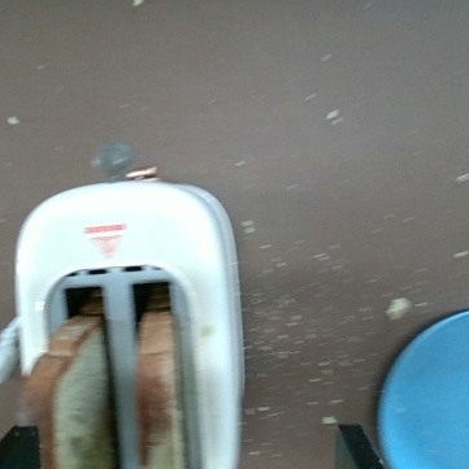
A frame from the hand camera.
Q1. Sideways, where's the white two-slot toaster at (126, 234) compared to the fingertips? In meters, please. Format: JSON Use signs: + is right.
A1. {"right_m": -0.046}

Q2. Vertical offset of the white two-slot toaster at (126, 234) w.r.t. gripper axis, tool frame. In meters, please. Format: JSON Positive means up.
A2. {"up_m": 0.057}

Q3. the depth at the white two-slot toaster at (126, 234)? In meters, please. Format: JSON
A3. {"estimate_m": 0.298}

